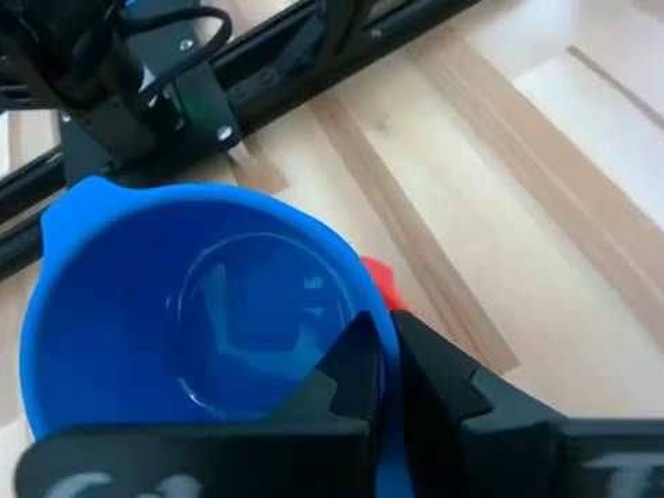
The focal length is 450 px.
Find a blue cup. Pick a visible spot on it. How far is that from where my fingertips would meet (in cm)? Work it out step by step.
Where the fingertips would meet: at (383, 332), depth ≈ 11.0 cm
Blue cup: at (201, 295), depth ≈ 13.1 cm
Forward = object depth − fingertip depth = 13.1 − 11.0 = 2.1 cm
Right of the fingertips ≈ -5.1 cm
Down from the fingertips ≈ -0.7 cm
Distance = √(forward² + right² + down²) = √(2.1² + (-5.1)² + (-0.7)²) = 5.6 cm
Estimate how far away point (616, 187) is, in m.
0.221
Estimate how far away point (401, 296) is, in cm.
22.8
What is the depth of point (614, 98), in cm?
24.2
